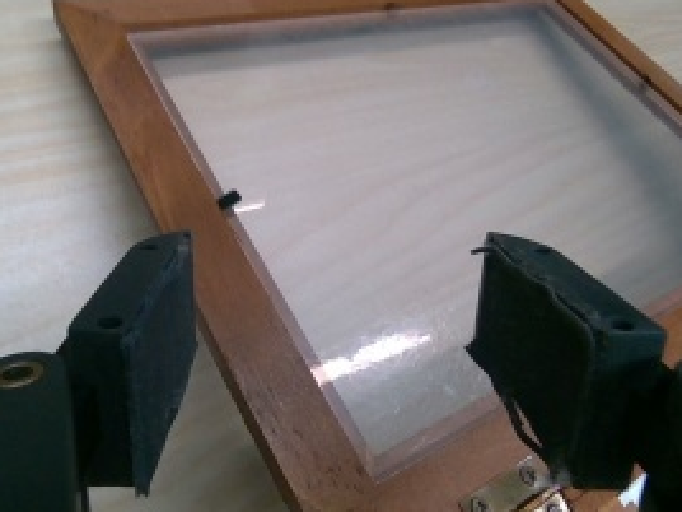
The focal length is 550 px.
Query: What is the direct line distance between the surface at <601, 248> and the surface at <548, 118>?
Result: 7.0cm
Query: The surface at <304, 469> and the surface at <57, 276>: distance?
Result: 9.1cm
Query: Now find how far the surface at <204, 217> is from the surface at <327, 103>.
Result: 9.8cm
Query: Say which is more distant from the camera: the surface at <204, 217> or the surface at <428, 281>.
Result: the surface at <428, 281>
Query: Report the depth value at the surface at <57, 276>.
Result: 15.2cm
